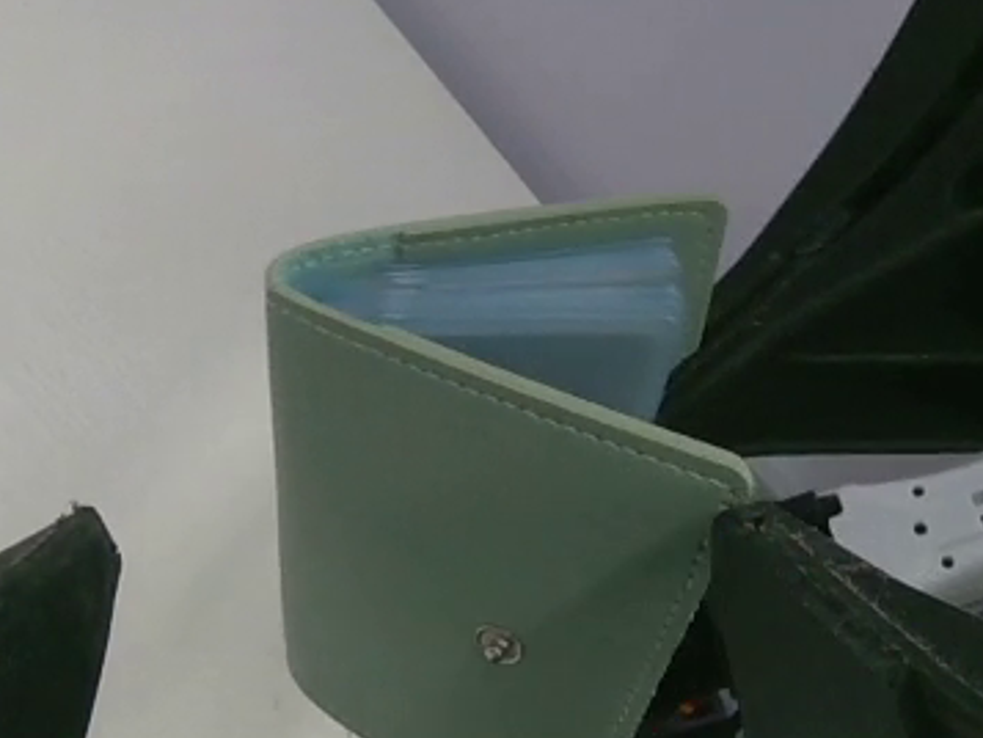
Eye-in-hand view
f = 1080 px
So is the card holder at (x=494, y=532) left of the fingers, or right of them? Right.
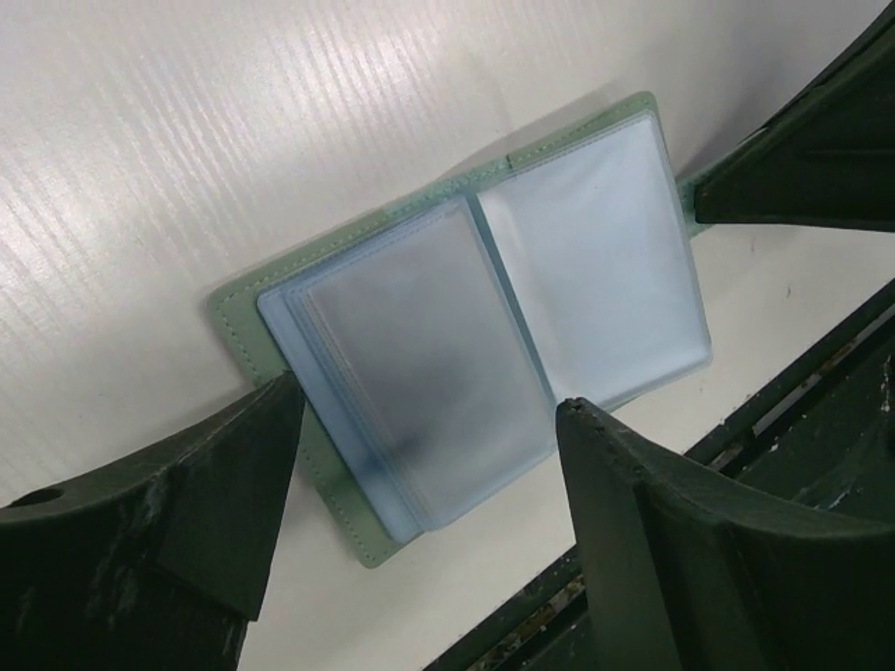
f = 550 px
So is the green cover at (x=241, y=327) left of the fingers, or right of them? Left.
